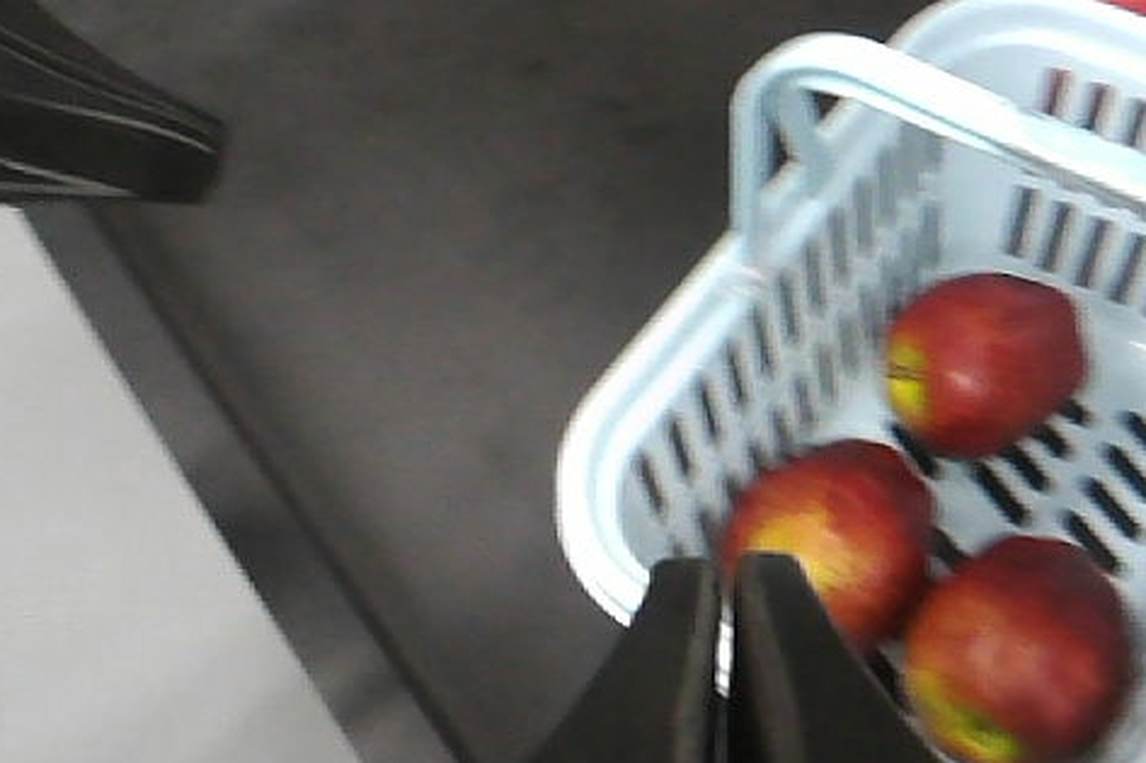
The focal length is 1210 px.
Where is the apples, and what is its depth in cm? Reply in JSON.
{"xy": [982, 359], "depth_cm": 44.8}
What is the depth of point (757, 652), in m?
0.097
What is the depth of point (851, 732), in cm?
8.5
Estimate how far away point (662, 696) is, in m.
0.090
